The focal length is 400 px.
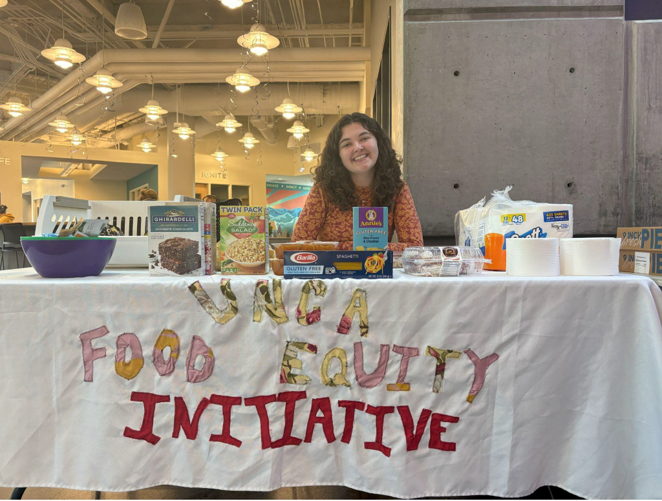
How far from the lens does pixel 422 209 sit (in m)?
2.52

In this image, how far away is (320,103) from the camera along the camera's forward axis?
888cm

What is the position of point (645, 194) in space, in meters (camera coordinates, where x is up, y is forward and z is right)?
(0.33, 2.41, 1.89)

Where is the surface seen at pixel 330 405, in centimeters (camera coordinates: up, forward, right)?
(-45, 117, 0)

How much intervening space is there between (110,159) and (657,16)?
12.8m

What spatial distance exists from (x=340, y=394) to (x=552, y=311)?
0.67 meters

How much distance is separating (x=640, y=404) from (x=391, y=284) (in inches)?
30.9

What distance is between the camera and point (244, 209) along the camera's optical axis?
1.28m

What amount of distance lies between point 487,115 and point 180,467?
241 centimetres

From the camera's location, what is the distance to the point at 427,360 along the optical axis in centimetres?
118

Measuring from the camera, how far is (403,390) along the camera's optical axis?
118 centimetres

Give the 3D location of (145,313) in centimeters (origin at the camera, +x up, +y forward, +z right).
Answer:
(-19, 119, -55)

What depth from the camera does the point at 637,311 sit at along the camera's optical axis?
1.17 meters

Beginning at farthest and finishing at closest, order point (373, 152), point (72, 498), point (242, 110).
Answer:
1. point (242, 110)
2. point (373, 152)
3. point (72, 498)

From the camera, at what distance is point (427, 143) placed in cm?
251

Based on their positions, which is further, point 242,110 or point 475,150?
point 242,110

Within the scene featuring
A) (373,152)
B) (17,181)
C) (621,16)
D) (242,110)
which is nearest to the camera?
(373,152)

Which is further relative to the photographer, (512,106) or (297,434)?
(512,106)

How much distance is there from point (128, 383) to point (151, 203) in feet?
2.41

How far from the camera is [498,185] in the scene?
8.18 feet

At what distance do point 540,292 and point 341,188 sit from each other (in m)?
1.10

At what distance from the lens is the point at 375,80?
5.16 m

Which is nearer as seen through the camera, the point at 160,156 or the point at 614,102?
the point at 614,102
